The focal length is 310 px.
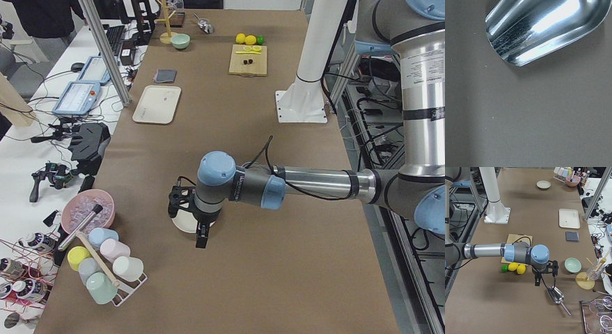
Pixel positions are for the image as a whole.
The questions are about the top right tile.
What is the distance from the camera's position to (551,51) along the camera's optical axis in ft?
1.20

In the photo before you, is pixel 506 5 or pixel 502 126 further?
pixel 502 126

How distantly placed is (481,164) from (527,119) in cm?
8.1

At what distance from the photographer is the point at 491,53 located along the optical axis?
386mm

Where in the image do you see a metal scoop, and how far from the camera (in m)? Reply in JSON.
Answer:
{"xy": [552, 7], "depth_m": 0.360}

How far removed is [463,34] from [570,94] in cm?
15.0

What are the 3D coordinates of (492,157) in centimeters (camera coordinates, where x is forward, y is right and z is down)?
(39.2, -4.5, 9.2)

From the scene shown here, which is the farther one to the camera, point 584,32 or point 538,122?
point 538,122

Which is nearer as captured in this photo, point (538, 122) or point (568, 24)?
point (568, 24)

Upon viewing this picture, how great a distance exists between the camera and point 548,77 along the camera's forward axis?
391mm

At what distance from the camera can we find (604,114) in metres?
0.40

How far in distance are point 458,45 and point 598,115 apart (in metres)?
0.19

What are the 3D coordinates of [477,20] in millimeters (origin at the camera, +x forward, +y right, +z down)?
(382, -63, -78)

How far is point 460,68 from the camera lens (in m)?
0.38

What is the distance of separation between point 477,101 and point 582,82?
12.9 centimetres

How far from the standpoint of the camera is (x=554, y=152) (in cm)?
39.6

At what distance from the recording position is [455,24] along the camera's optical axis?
380 millimetres

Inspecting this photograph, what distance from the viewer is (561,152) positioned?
0.40 m
